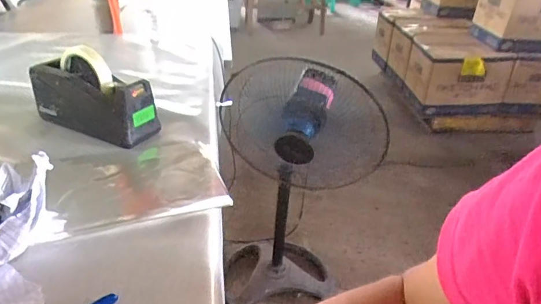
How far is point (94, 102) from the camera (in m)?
0.645
